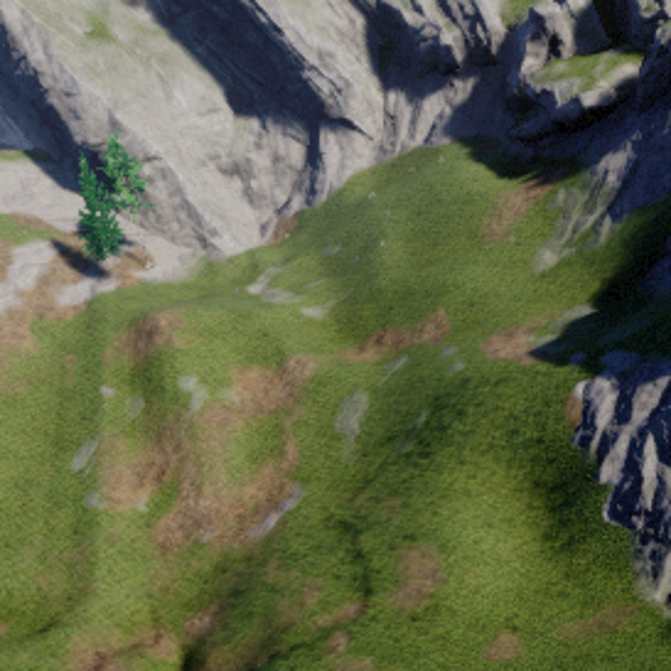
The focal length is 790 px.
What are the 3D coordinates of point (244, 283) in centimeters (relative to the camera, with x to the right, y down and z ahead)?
(-850, -433, 7165)

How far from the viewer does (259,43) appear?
8108 cm

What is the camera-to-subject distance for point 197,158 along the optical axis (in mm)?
80015

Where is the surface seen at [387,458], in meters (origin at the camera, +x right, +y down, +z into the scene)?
(2.83, 7.42, 46.79)

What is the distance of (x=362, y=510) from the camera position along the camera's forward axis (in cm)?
4359

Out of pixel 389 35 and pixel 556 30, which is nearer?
pixel 556 30

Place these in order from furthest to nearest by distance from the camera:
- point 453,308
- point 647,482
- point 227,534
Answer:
1. point 453,308
2. point 227,534
3. point 647,482

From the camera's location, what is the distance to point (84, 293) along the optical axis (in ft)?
220

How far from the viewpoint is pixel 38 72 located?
7868 cm

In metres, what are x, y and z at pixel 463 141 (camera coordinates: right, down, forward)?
(10.52, -16.43, 75.18)

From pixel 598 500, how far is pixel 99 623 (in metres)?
26.9

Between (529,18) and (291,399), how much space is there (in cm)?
3889

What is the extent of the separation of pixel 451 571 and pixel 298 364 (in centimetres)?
2342

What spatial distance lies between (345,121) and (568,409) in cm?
4608

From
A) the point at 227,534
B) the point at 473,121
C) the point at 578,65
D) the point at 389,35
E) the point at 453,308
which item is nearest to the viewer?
the point at 227,534

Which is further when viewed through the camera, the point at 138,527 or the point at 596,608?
the point at 138,527

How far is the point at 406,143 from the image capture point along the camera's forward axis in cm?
7828

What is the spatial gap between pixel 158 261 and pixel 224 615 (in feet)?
136

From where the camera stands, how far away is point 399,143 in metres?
78.7

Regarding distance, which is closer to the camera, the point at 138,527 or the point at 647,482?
the point at 647,482

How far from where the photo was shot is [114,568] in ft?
147

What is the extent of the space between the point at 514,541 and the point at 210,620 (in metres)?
16.4

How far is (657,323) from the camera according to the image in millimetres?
43115
